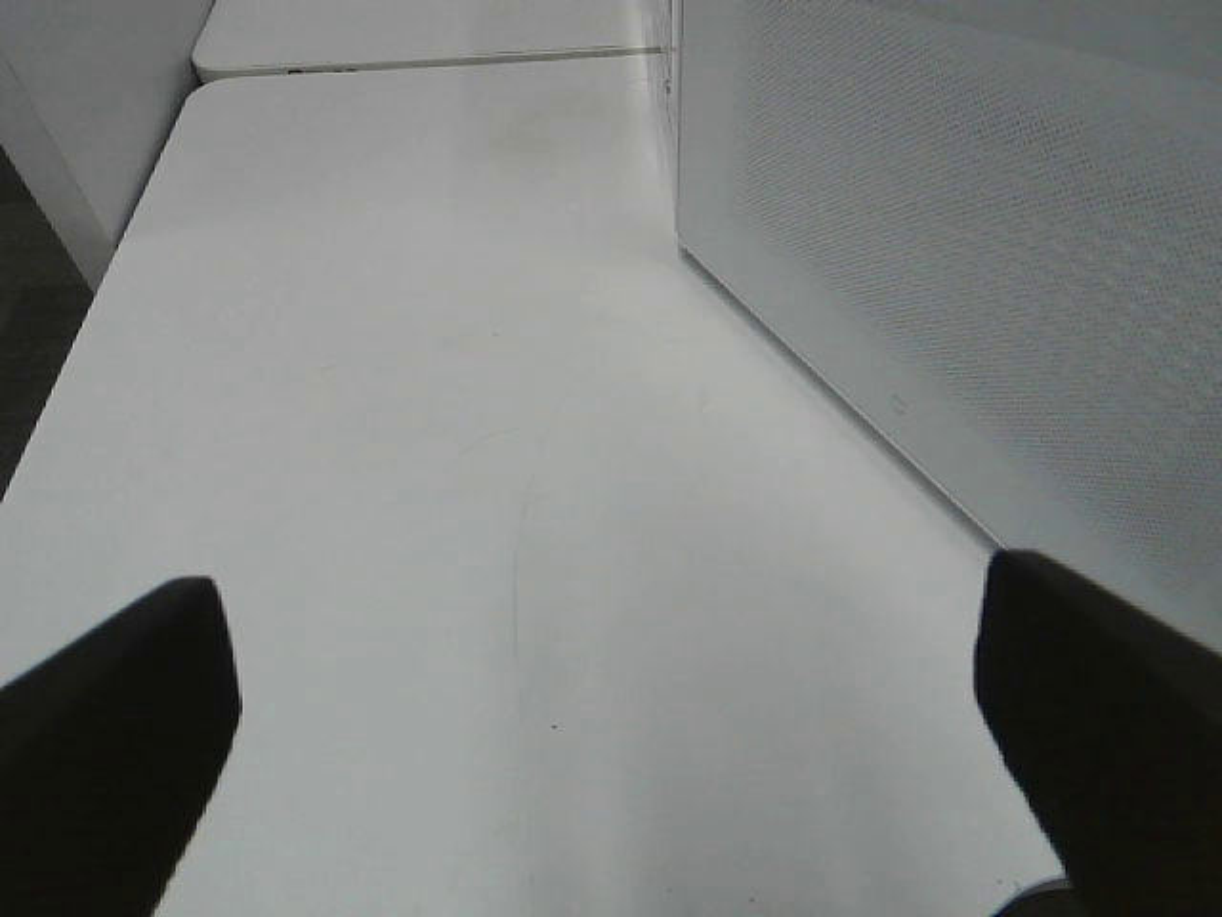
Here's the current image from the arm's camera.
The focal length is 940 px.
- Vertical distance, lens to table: 365 mm
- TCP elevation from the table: 252 mm
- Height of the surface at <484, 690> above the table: 0 mm
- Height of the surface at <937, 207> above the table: 139 mm
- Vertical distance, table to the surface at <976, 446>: 49 mm
